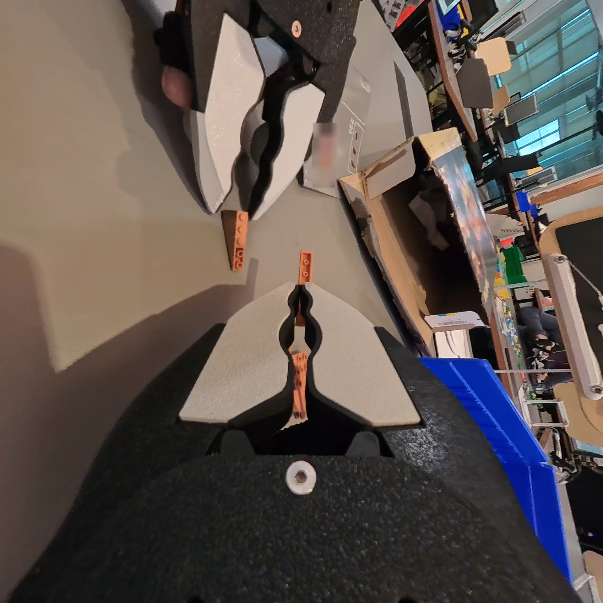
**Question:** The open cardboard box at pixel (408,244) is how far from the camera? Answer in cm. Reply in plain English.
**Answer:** Seen from the camera, the open cardboard box at pixel (408,244) lies at a depth of 39.8cm.

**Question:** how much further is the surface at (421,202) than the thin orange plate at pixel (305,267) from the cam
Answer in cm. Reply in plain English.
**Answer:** The camera's distance to the surface at (421,202) is greater than its distance to the thin orange plate at pixel (305,267) by 27.0cm.

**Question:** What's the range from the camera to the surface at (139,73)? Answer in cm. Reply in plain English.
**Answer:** The surface at (139,73) is at a depth of 16.0cm.

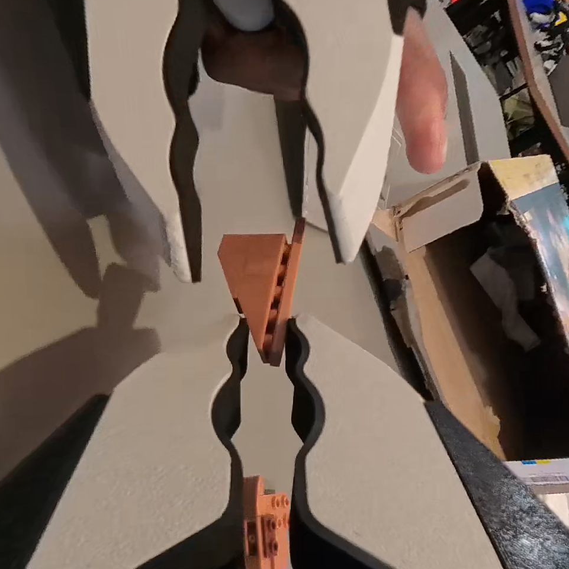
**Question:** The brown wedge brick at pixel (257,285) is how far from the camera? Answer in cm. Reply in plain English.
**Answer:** Seen from the camera, the brown wedge brick at pixel (257,285) lies at a depth of 13.2cm.

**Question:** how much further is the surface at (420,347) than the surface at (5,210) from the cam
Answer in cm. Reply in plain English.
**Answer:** The camera's distance to the surface at (420,347) is greater than its distance to the surface at (5,210) by 14.9cm.

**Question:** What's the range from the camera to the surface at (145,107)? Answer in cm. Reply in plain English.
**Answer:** The surface at (145,107) is at a depth of 13.5cm.

